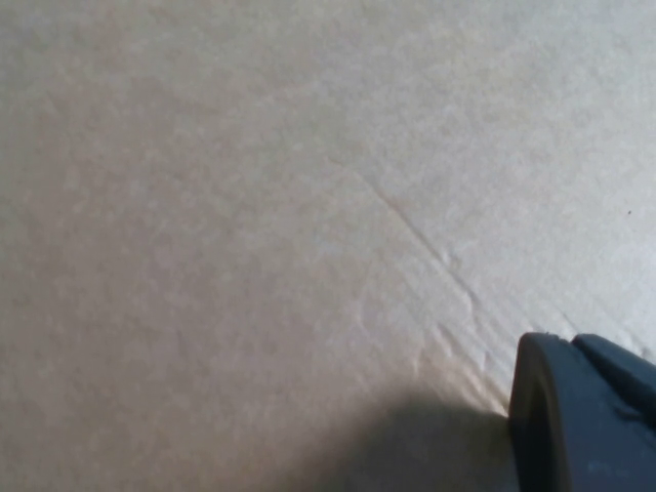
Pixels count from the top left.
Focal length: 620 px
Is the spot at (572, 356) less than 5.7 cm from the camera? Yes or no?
No.
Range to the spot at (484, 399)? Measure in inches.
About 5 in.
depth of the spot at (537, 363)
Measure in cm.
About 11 cm.
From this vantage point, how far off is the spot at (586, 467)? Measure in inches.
About 3 in.
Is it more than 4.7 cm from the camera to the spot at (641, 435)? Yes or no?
Yes.
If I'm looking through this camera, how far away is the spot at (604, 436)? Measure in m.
About 0.08 m.
